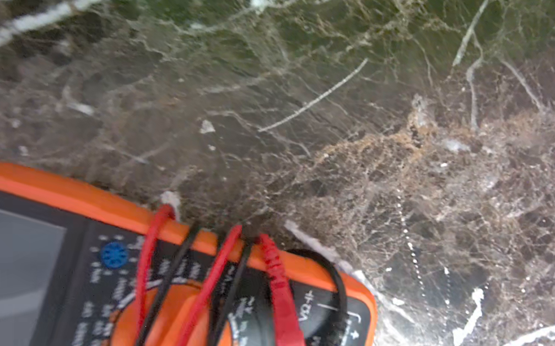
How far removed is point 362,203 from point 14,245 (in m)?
0.144

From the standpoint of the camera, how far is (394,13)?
19.3 centimetres

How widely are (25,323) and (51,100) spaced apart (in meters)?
0.090

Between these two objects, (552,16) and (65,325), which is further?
(552,16)

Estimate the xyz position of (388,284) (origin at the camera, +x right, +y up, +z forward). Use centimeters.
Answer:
(5.9, -5.5, 18.7)

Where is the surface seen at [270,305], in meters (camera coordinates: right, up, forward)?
(-0.002, -0.048, 0.143)

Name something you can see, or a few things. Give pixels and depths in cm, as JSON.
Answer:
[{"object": "orange multimeter", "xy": [87, 304], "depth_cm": 13.9}]

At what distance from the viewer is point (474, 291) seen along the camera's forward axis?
0.626 ft

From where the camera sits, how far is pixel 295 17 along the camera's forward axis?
189mm

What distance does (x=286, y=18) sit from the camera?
0.620ft

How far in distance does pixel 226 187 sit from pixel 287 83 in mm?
57

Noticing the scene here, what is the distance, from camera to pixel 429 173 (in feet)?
0.629

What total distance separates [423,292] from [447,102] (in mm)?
98

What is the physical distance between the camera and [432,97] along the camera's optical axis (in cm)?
19.3

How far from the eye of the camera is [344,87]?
0.190m

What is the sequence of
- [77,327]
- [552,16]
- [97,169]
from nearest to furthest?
[77,327]
[97,169]
[552,16]

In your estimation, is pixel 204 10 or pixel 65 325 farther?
pixel 204 10

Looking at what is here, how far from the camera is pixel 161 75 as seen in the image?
0.601ft
